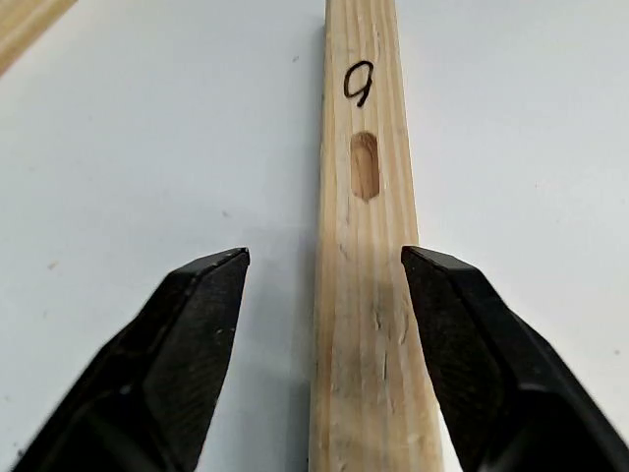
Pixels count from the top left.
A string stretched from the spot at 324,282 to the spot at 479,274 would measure 5 cm.
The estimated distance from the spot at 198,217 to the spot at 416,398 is 11 cm.
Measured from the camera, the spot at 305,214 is 13 cm away.
